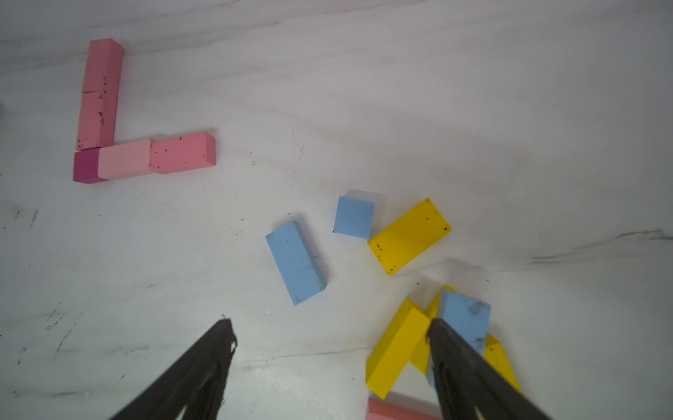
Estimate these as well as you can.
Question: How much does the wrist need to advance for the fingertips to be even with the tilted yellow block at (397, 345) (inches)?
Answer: Something like 1.7 in.

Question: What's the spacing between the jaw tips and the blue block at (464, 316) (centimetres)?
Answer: Around 11.7 cm to the blue block at (464, 316).

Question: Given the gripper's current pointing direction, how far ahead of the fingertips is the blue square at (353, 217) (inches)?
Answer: That'd be 4.3 in.

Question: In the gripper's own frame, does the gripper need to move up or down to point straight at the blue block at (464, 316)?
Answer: In the tool frame, pointing straight at the blue block at (464, 316) requires the gripper to move down.

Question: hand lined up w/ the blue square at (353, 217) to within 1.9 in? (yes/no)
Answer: Yes.

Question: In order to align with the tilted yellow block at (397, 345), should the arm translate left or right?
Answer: Right, judging by the image.

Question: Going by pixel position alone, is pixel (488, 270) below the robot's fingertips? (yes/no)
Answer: No.

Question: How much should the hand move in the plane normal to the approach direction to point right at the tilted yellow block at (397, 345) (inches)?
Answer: The gripper should go 1.9 in to the right and 2.8 in down.

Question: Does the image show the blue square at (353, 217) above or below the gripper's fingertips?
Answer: In the image, the blue square at (353, 217) is above the gripper's fingertips.

